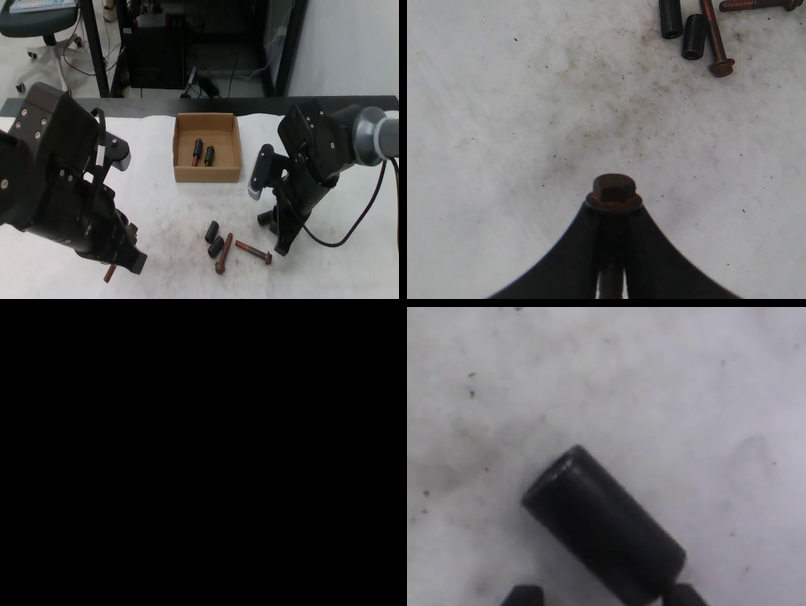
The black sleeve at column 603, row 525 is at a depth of 114 mm.
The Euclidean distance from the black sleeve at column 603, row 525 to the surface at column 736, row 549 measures 39 mm.
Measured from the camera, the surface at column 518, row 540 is 126 mm away.
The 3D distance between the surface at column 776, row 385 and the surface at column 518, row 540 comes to 70 mm.
